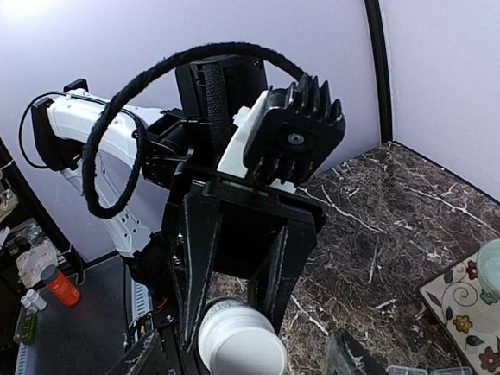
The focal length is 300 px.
At what distance from the camera does the white round cap at [248, 363] appear?
Answer:
94 mm
Is the white round cap at [248, 363] higher or lower than the gripper's aim point in the wrist camera, and by what distance?
Answer:
down by 7 mm
